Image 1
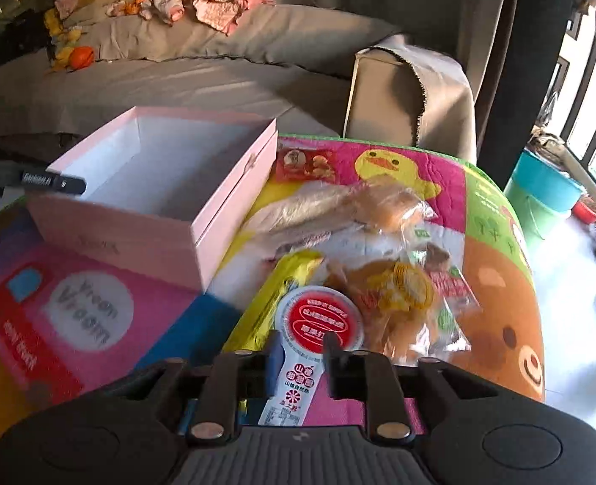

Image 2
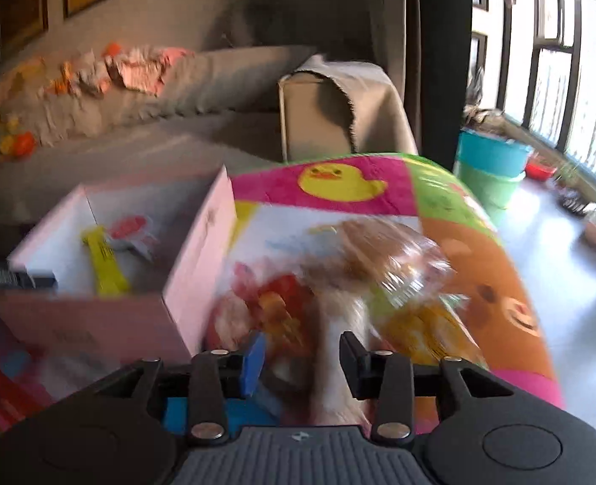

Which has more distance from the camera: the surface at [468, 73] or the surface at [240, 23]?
For the surface at [240, 23] versus the surface at [468, 73], the deeper object is the surface at [240, 23].

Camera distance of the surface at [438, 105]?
Relative to the camera, the surface at [438, 105] sits at a depth of 1.004 m.

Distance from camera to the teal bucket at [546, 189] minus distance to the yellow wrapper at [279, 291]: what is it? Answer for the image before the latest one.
The front-to-back separation from the yellow wrapper at [279, 291] back to the teal bucket at [546, 189] is 0.716 m.

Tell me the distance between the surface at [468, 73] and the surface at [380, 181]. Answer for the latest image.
The distance from the surface at [468, 73] to the surface at [380, 181] is 0.941 m.

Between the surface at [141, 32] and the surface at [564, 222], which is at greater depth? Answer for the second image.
Out of the surface at [141, 32] and the surface at [564, 222], the one further from the camera is the surface at [564, 222].

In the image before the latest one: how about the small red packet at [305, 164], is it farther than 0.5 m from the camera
no

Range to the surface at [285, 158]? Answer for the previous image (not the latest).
Relative to the camera, the surface at [285, 158] sits at a depth of 0.362 m.

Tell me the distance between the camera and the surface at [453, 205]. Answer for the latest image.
The surface at [453, 205] has a depth from the camera of 0.375 m.

